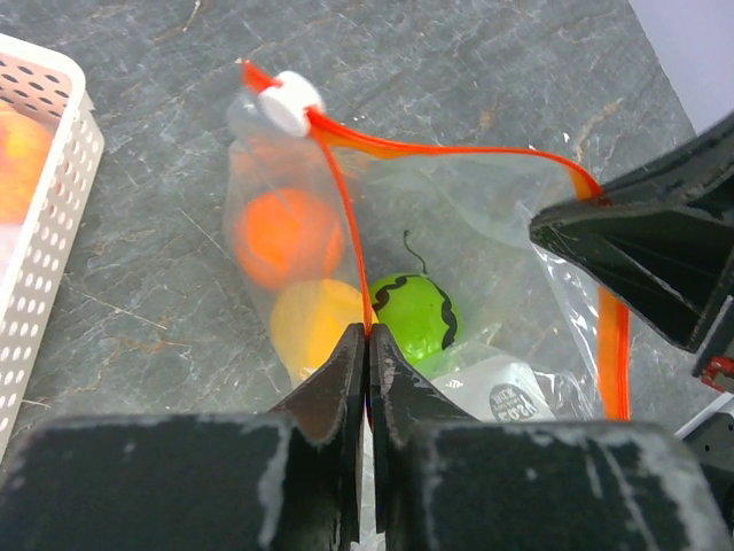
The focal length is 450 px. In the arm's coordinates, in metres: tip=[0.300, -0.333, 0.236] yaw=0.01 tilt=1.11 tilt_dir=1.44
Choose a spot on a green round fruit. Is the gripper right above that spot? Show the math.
Green round fruit: pixel (411, 304)
Going straight down, the gripper lands at: (293, 355)
Offset right in the image ≈ 0.080 m
Offset up in the image ≈ 0.036 m
Image right, in the arm's axes = (cos(yaw), sin(yaw)) = (cos(0.01), sin(0.01)) = (1.000, 0.010)
Image up, in the arm's axes = (-sin(yaw), cos(yaw)) = (-0.010, 1.000)
Move = offset right × image right + offset up × image up = 0.080 × (1.000, 0.010) + 0.036 × (-0.010, 1.000) = (0.080, 0.037) m
Target = tip + move = (0.300, -0.333) + (0.080, 0.037) = (0.380, -0.296) m
Distance to move = √(0.080² + 0.037²) = 0.088 m
Lined up (within 0.02 m)? 0.088 ≥ 0.02, so no
